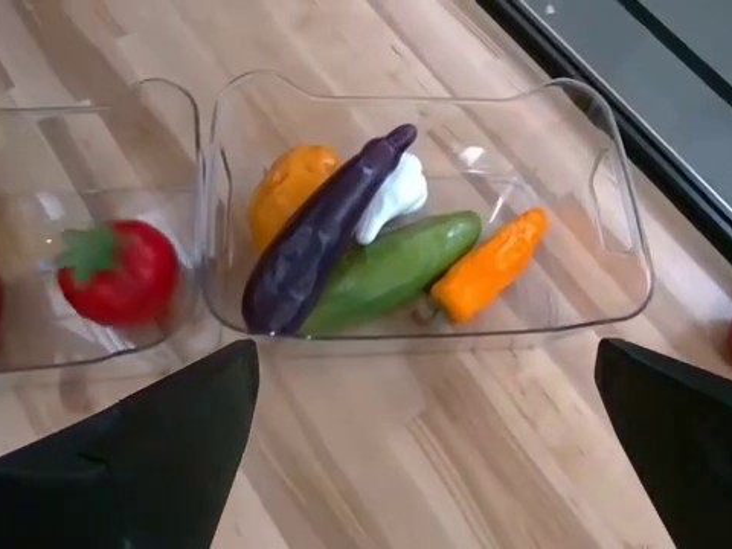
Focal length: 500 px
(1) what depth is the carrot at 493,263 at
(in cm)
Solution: 35.1
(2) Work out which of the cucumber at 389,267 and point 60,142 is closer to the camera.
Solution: cucumber at 389,267
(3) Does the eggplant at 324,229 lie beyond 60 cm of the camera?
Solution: no
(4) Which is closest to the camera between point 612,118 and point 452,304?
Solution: point 452,304
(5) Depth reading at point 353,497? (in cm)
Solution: 32.5
